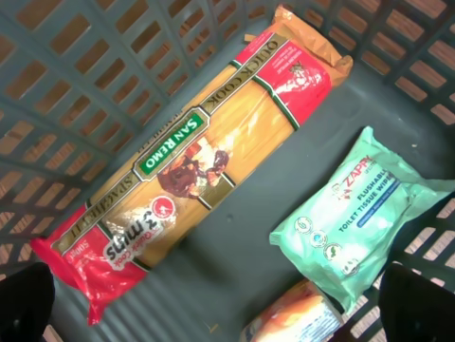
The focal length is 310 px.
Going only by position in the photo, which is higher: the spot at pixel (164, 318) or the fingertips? The fingertips.
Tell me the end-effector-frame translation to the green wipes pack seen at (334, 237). 9.8 cm right; 8.2 cm down; 12.5 cm forward.
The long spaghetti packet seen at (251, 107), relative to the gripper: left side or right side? Right.
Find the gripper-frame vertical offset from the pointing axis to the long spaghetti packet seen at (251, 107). 0.5 cm up.
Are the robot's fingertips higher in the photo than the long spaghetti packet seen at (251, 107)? No.
